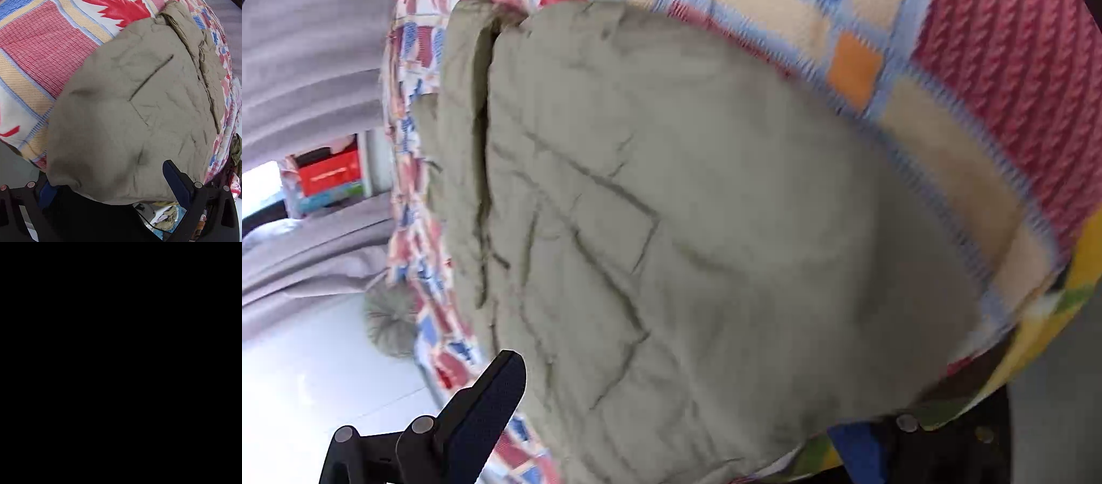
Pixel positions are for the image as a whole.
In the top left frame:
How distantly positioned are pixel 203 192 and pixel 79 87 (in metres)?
0.125

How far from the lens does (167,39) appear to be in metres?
0.159

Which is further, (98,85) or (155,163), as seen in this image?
(155,163)

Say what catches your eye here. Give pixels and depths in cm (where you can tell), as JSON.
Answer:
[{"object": "olive quilted jacket", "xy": [132, 115], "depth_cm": 12.5}, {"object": "patchwork quilt", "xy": [26, 56]}]

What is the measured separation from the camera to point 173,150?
0.177 m

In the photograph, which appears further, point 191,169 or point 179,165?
point 191,169

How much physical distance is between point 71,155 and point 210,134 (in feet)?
1.584

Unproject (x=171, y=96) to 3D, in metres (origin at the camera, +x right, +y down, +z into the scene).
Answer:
(0.080, -0.040, 0.168)

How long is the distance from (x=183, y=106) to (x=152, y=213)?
86.3 centimetres

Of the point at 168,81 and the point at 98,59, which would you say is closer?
the point at 98,59

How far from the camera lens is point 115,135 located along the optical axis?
0.108m

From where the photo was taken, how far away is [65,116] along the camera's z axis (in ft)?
0.275

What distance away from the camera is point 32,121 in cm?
8.8

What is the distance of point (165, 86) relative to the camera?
15.7cm

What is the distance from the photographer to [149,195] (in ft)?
0.456

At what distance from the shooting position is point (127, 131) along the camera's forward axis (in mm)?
119

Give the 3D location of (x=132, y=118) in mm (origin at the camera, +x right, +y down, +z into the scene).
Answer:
(12, -3, 124)

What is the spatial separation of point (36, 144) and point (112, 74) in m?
0.105
